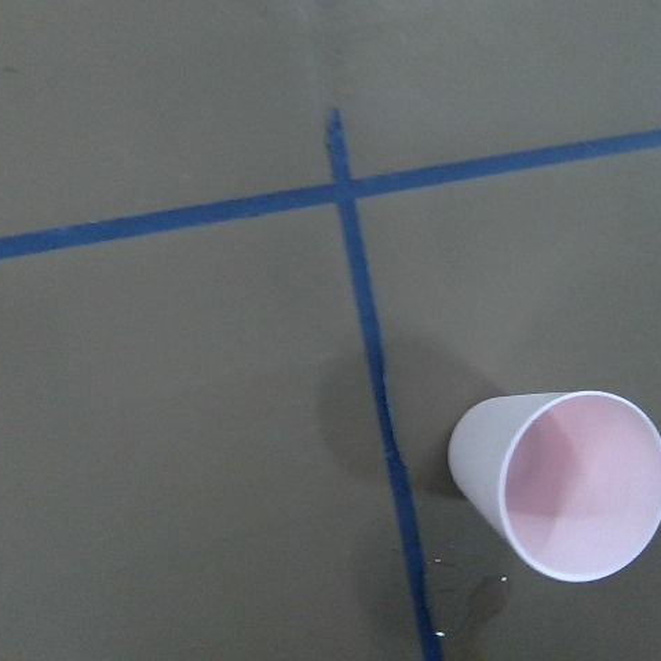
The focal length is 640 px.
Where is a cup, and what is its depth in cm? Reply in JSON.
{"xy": [565, 471], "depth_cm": 31.8}
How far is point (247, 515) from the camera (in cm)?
30.8
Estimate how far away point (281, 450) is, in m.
0.312
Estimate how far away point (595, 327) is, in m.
0.351
